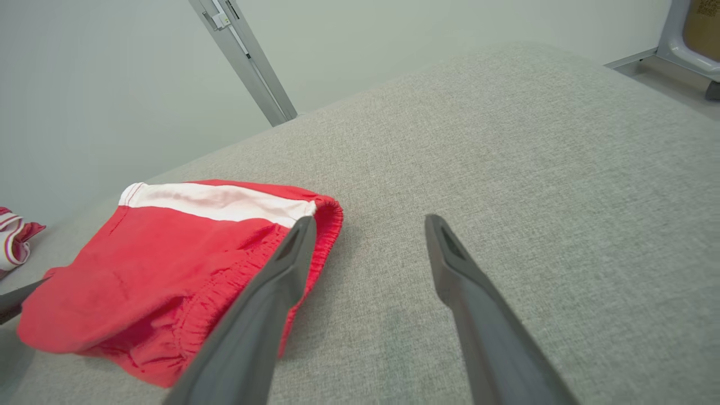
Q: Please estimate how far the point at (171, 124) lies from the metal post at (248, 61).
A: The distance is about 0.228 meters.
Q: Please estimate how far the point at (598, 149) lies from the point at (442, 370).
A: The distance is about 0.171 meters.
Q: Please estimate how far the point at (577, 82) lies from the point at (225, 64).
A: The distance is about 0.577 meters.
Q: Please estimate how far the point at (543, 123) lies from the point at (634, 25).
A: The distance is about 0.753 meters.
